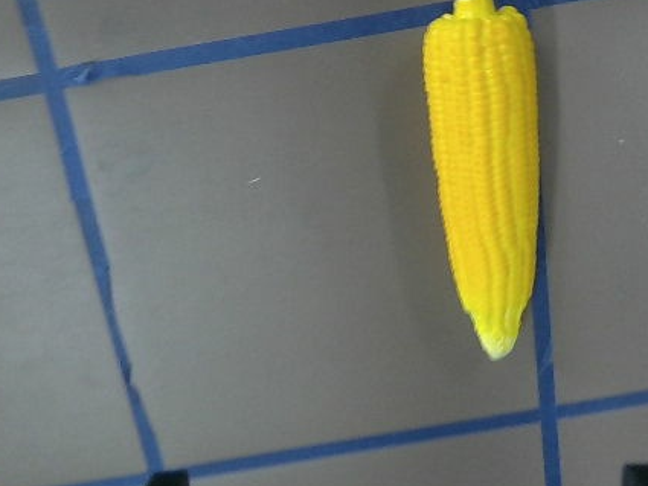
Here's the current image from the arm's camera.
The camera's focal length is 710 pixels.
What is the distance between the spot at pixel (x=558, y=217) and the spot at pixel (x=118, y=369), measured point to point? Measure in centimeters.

Looks like 26.4 cm.

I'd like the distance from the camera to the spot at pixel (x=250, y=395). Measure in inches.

Around 16.6 in.

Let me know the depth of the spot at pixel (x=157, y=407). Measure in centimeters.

Close to 42.4 cm.

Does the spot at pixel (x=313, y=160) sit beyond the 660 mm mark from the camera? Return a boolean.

false

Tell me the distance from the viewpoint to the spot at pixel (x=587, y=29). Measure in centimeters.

Around 34.9 cm.

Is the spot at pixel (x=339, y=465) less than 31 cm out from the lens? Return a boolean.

false

